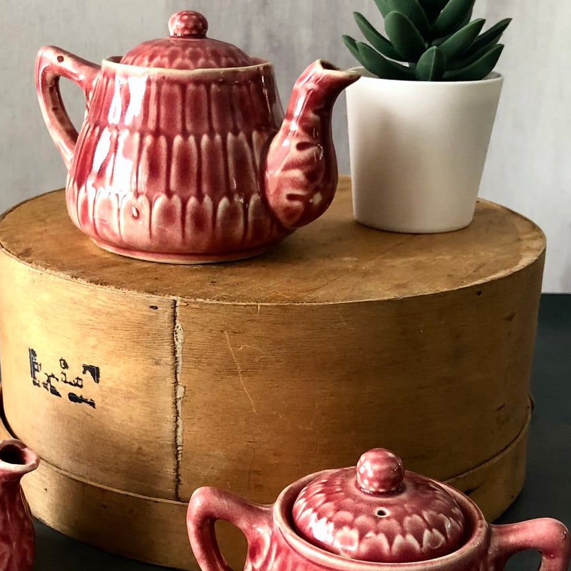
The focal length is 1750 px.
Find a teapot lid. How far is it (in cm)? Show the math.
Position in the image: (380, 512)
Edges: (296, 503), (463, 522)
Size in the image = sqrt((463 - 296)^2 + (522 - 503)^2) = 168 px
Physical size: about 7.5 cm
Depth = focal length * physical size / size in the image = 1750 * 7.5 / 168 = 78.1 cm
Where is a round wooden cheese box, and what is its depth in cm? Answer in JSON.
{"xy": [259, 365], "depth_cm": 87.5}
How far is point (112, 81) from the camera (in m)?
0.91
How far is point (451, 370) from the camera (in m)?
0.91
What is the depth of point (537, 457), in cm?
108.0
